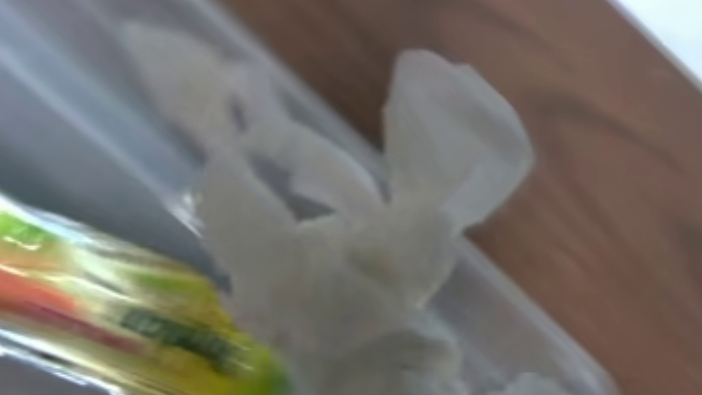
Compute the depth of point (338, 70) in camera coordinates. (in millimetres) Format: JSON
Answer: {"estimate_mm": 284}
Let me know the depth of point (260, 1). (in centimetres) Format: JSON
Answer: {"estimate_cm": 27.9}
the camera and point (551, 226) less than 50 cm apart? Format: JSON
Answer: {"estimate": true}
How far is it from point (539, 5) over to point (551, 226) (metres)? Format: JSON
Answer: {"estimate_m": 0.121}
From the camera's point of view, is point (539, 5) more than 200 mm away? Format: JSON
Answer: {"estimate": true}
